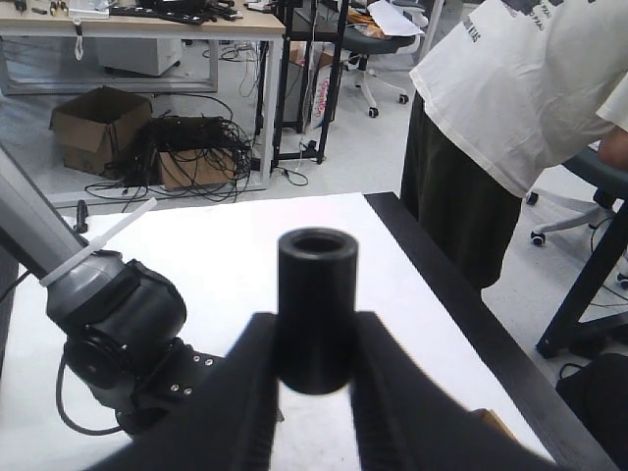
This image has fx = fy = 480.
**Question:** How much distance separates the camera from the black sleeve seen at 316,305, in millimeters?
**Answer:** 104 mm

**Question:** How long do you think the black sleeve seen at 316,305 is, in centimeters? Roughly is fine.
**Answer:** 4 cm

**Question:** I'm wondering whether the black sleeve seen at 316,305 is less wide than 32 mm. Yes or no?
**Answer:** yes

